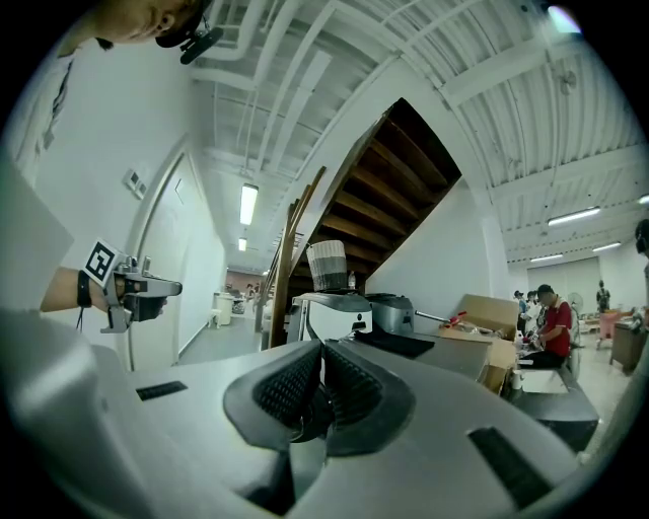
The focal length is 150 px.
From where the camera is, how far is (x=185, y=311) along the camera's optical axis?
1575mm

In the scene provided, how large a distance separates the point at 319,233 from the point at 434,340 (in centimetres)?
147.6

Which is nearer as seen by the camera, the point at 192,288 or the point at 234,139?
the point at 234,139

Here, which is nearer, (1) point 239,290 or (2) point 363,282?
(2) point 363,282

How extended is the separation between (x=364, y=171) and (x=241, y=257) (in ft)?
13.10

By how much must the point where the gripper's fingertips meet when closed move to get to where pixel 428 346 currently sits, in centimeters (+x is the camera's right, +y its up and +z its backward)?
(48.3, -32.4, -46.2)

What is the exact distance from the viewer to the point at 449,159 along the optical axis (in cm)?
121.3

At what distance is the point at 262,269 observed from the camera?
4.43 meters

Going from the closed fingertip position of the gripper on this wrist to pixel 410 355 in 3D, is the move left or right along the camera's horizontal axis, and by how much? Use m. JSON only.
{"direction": "right", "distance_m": 0.340}

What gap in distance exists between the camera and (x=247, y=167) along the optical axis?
57.82 inches

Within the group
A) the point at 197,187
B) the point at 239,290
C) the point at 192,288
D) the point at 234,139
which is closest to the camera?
the point at 234,139

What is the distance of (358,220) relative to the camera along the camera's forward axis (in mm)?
1711

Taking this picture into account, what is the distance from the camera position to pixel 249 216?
240.9 cm

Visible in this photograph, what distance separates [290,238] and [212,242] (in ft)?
5.93

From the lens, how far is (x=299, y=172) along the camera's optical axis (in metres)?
1.56

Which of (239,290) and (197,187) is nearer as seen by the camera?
(197,187)

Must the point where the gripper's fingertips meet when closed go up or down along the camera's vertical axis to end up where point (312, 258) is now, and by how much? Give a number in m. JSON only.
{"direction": "up", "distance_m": 0.095}

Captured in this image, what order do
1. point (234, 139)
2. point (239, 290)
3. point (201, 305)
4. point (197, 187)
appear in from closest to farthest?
point (234, 139)
point (197, 187)
point (201, 305)
point (239, 290)

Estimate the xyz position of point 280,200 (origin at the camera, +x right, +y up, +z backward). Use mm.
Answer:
(-733, 1066, -2406)

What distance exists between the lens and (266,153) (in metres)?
1.33

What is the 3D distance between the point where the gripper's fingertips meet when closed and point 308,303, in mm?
1136

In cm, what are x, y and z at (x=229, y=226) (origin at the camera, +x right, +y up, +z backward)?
(-227.6, 89.6, -329.9)

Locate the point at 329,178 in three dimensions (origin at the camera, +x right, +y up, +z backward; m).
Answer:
(0.054, 0.918, -1.531)

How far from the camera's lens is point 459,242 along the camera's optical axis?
141.6 cm

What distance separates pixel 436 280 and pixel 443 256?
11.54 inches

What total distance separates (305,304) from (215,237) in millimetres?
2724

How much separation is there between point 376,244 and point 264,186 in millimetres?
1855
